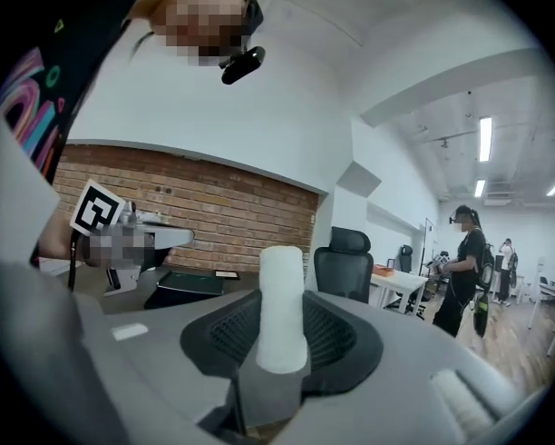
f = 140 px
the office chair at (345, 262) depth (from camera): 32 in
viewer distance to the cylinder at (283, 293): 4 in
the point at (298, 127) depth value: 35 in
Euclidean the cylinder at (283, 293)–the office chair at (345, 262): 34 in
range to the point at (361, 294): 31 in
measured depth of the point at (288, 243): 40 in
